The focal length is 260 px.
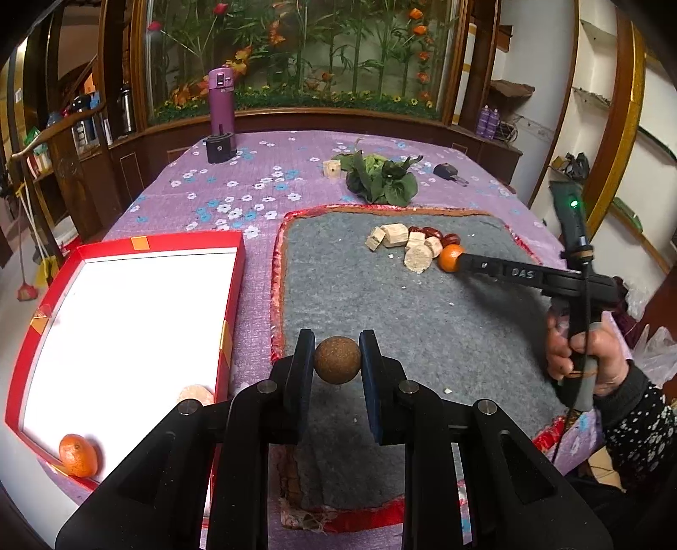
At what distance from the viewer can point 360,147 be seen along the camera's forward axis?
0.64 meters

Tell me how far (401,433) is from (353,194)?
0.41 metres

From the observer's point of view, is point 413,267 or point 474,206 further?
point 474,206

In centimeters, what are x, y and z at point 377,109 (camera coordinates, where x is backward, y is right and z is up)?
(-126.8, 24.3, 96.4)

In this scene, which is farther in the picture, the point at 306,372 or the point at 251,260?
the point at 251,260

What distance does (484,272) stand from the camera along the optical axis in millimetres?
231

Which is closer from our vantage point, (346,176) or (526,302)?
(526,302)

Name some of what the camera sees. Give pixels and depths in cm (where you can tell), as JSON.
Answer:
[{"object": "red box", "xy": [230, 297], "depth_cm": 20.2}, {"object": "tangerine", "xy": [78, 454]}, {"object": "grey mat", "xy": [402, 303], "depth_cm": 25.3}, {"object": "orange", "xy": [450, 257], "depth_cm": 28.1}]

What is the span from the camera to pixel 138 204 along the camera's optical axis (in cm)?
35.7

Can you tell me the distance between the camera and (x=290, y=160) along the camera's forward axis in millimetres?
528

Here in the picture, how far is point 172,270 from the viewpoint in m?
0.25

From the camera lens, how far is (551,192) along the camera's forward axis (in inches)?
40.49

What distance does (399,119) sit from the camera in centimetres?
126.8

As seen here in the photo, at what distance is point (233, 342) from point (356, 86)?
1503 millimetres

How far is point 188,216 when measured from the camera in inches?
13.67

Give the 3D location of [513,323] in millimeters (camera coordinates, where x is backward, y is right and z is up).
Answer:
(-245, 205, -54)

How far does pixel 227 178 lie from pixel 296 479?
485mm

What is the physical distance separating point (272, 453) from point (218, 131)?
658 millimetres
